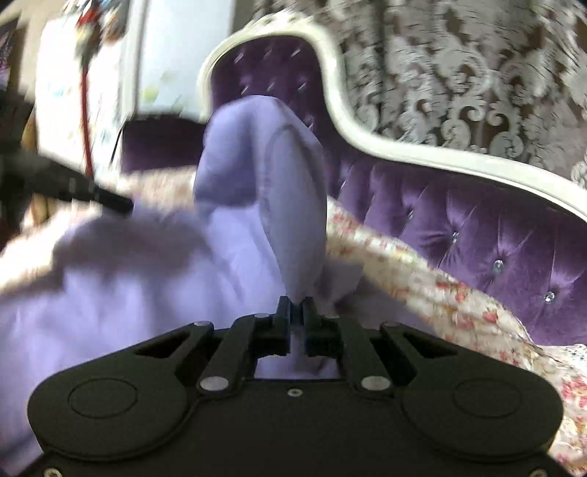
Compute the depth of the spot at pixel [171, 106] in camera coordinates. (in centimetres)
85.4 centimetres
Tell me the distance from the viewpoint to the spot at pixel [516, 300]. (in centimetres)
27.8 centimetres
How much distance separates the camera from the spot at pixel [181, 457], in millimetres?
33 millimetres
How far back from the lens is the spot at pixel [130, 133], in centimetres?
65.0 centimetres
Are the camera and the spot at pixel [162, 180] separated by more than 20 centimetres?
yes
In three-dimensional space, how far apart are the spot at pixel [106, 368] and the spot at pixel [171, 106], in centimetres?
105.0 centimetres
